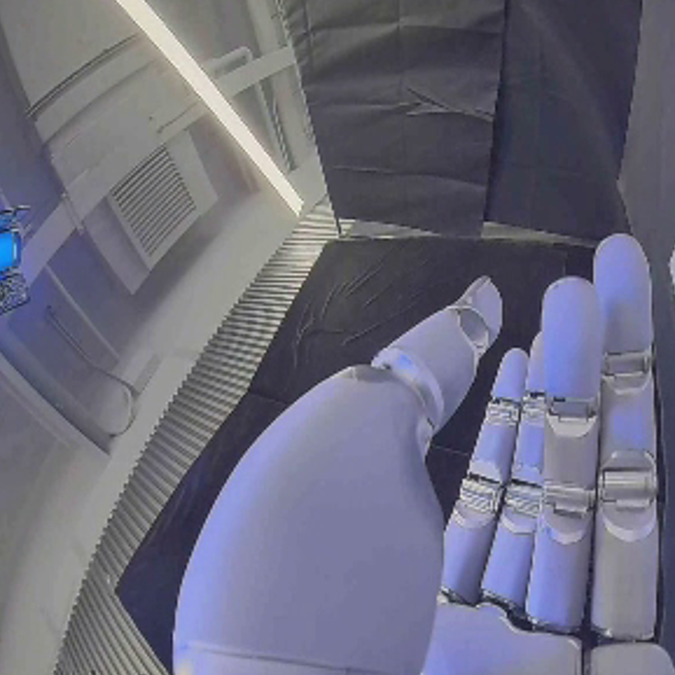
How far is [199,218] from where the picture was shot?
215.9 cm

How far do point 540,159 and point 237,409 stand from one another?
1249 mm

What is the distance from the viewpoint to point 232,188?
2.313 meters

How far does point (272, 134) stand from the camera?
273.5 cm

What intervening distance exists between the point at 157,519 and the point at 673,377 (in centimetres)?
125.0

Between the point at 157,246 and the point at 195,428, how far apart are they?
1.119 meters

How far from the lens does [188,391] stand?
4.485 ft

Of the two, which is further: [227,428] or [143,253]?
[143,253]

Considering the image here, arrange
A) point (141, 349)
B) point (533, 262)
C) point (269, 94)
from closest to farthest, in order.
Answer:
1. point (533, 262)
2. point (141, 349)
3. point (269, 94)

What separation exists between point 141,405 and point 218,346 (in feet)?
1.574

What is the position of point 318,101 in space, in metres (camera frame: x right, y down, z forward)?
(-0.110, -0.784, 1.240)

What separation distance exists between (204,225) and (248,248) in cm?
46.4

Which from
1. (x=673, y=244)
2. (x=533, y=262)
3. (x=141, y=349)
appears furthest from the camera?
(x=141, y=349)

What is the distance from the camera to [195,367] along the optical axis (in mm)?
1457

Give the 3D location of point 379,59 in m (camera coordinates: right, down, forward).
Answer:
(0.102, -0.790, 0.996)

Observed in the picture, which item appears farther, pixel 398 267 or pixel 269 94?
pixel 269 94

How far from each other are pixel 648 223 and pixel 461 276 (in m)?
0.803

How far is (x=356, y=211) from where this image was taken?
1.531m

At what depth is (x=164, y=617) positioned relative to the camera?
2.196ft

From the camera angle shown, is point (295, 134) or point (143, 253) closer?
point (143, 253)

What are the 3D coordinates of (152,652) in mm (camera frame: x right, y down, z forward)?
(-540, 614, 612)

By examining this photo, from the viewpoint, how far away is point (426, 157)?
1142 mm

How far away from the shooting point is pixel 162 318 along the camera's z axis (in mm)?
1782
